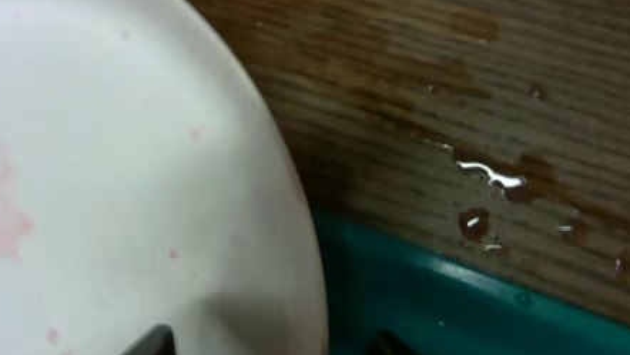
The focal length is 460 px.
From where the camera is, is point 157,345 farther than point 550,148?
No

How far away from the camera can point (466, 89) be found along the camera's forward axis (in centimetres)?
12.8

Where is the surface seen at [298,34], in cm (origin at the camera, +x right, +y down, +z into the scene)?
(-0.5, -4.1, 13.3)

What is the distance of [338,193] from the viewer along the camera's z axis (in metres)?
0.12

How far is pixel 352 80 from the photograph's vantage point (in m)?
0.13

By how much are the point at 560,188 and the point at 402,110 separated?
0.04 metres

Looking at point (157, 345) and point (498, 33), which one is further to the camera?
point (498, 33)

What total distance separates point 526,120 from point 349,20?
2.14 inches

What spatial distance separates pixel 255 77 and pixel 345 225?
0.162ft

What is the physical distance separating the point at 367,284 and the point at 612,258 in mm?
58

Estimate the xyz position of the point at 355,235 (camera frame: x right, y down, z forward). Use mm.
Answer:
(10, 15, 121)

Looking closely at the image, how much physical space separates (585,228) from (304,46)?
0.09 m

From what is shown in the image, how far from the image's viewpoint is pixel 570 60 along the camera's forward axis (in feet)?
0.41

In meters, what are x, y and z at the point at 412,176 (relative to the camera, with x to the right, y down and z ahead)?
(0.025, 0.000, 0.124)

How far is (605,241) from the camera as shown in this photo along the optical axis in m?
0.12

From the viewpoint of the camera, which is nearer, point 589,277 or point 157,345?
point 157,345

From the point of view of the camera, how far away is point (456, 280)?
0.12 meters

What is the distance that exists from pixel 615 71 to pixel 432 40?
46 mm

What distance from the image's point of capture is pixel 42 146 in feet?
0.41

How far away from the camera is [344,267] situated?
119 millimetres

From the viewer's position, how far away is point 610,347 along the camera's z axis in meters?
0.11
